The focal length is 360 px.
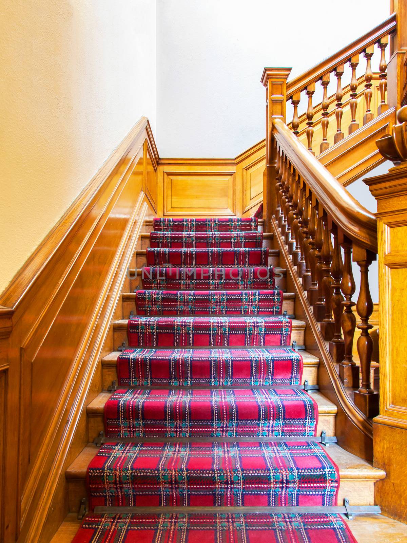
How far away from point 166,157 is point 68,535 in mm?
3539

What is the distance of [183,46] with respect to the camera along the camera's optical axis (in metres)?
3.93

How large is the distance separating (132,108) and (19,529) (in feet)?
7.95

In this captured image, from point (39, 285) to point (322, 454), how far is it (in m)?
1.04

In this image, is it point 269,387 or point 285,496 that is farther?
point 269,387

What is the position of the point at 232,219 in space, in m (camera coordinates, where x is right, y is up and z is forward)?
(0.22, 0.39, 2.73)

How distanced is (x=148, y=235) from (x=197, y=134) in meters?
1.94

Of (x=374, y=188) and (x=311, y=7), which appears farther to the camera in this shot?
(x=311, y=7)

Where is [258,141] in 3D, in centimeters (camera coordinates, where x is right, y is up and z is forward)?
(58, 137, 382)

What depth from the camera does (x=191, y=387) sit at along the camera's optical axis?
151cm

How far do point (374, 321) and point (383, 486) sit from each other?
2213mm

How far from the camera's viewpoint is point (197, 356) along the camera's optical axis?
152 cm

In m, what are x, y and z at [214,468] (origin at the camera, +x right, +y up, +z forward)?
(0.03, -0.62, 1.13)

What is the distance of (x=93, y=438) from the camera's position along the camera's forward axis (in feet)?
4.38

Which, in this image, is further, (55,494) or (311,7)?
(311,7)

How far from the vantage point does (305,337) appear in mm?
1709

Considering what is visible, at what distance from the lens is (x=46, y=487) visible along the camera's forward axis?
3.27ft

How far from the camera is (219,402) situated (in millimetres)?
1346

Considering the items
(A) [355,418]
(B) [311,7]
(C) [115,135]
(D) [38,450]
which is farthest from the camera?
(B) [311,7]

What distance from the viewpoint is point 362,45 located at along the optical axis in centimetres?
261

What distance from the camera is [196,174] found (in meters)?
3.80

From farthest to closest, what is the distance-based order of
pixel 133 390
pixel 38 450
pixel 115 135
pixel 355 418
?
pixel 115 135, pixel 133 390, pixel 355 418, pixel 38 450

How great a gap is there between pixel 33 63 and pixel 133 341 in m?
1.16
